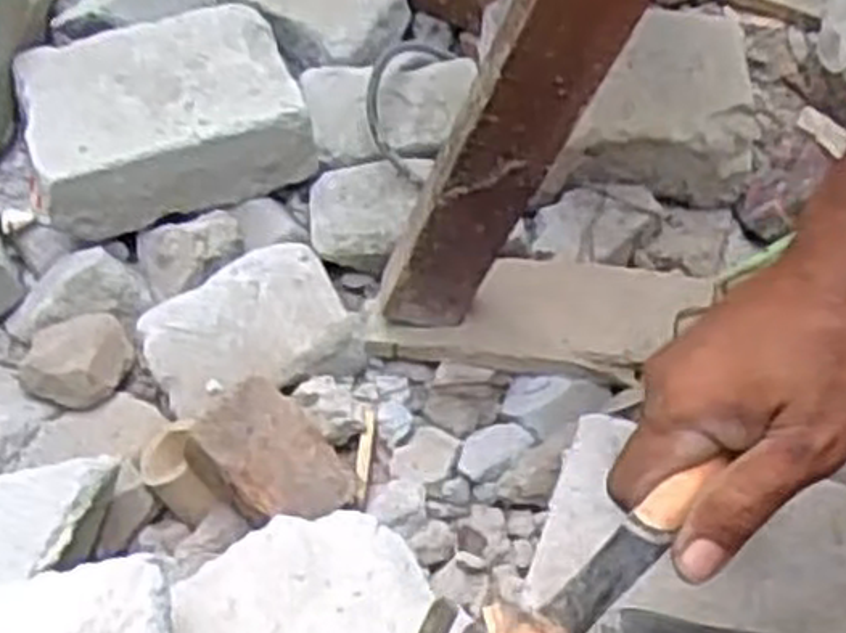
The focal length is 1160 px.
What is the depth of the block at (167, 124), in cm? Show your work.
Edge pixels: (29, 154), (301, 89)
Actual span ~ 21.2 cm
Apparent span = sqrt((301 - 29)**2 + (154 - 89)**2) = 280 px
Distance from the camera = focal length * actual span / apparent span = 1160 * 21.2 / 280 = 87.8 cm
